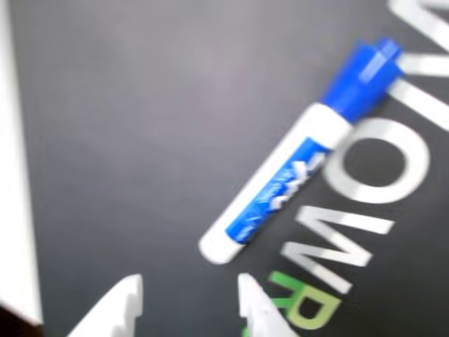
From this photo, how wide is the blue cap? -> Maybe 0.017m.
